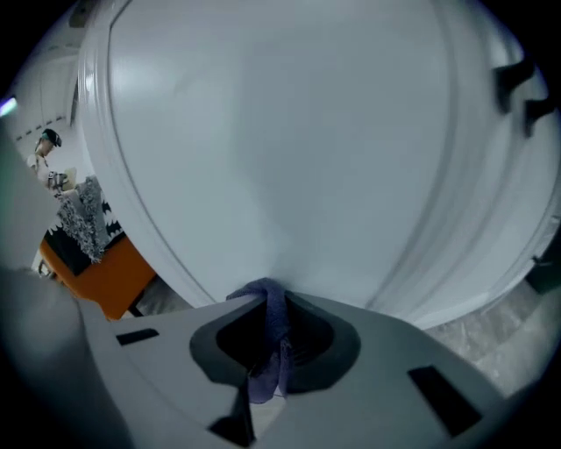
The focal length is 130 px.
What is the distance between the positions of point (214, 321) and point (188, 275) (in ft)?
0.353

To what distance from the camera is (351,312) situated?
70mm

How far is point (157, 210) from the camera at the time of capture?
88 millimetres

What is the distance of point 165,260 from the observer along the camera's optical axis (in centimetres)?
13.4

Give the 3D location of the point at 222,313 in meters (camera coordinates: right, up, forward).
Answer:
(-0.035, -0.051, 0.068)

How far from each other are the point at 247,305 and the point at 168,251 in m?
0.108

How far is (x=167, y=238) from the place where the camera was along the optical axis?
106mm

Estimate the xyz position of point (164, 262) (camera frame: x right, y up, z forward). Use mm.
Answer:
(-152, -46, 138)

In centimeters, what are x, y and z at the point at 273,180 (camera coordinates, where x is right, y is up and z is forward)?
(-0.3, 2.2, 5.9)

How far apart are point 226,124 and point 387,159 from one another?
70 millimetres

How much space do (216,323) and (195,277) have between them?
0.317ft

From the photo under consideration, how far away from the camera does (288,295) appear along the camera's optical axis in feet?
0.325

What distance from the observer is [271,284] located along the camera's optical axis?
0.113m

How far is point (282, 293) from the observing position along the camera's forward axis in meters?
0.106

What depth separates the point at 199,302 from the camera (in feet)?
0.612

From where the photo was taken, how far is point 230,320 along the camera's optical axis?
0.062m

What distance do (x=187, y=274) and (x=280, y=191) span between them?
14.9cm
